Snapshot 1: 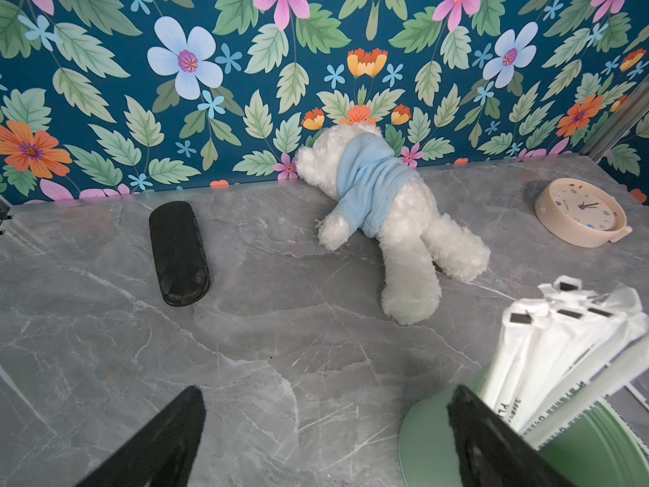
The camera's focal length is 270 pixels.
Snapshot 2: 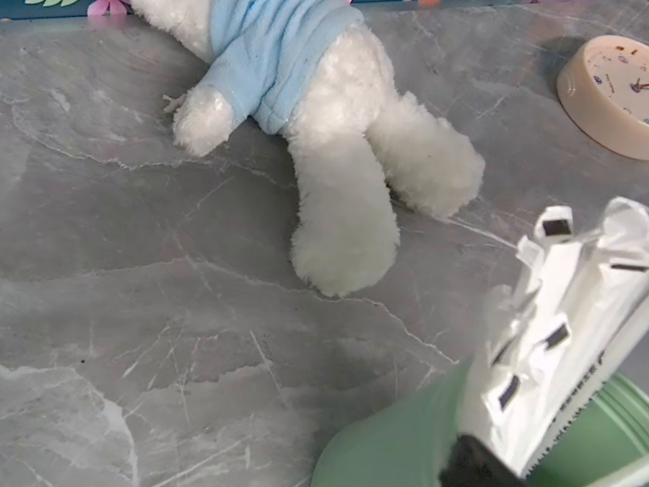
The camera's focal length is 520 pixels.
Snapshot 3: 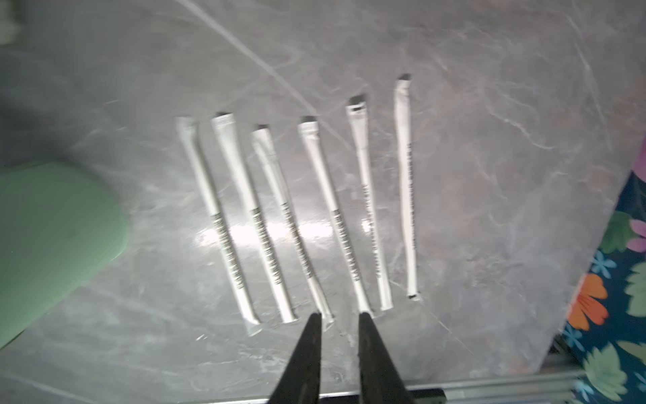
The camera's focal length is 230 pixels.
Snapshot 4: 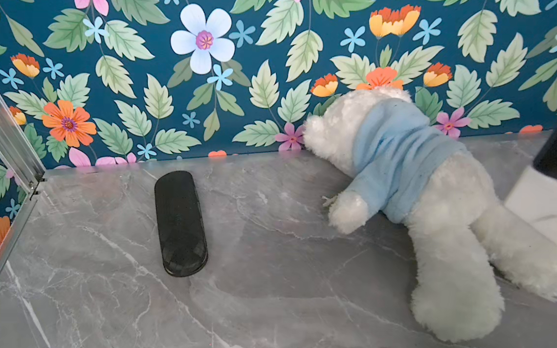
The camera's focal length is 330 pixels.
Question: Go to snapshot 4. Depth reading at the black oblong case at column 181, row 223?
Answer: about 41.1 cm

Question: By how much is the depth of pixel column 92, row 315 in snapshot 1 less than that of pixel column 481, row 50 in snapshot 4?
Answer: 14.7 cm

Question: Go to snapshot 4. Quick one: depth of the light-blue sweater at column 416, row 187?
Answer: about 38.2 cm

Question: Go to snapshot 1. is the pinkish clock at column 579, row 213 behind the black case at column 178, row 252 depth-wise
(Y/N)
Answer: Y

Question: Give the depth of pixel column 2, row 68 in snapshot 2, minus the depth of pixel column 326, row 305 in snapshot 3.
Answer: 9.6 cm

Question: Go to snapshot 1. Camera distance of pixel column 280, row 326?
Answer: about 35.2 cm

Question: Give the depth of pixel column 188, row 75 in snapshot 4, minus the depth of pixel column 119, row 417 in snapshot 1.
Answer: 17.3 cm

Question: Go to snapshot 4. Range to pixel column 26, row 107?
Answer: about 45.8 cm

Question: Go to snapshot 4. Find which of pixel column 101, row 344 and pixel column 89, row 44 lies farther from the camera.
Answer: pixel column 89, row 44

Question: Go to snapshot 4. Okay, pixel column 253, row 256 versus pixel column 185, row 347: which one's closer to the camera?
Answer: pixel column 185, row 347

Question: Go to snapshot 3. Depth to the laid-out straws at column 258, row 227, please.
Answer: about 23.3 cm

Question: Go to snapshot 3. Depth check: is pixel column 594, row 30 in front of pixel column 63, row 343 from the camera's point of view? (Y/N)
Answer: Y

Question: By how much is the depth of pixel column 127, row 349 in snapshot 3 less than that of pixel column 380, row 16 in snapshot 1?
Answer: 7.3 cm

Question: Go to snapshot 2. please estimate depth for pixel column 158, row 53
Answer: about 43.7 cm

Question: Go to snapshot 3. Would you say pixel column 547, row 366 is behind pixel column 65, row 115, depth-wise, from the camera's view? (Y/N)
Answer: Y

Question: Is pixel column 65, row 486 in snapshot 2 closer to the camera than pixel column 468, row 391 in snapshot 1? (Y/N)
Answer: N

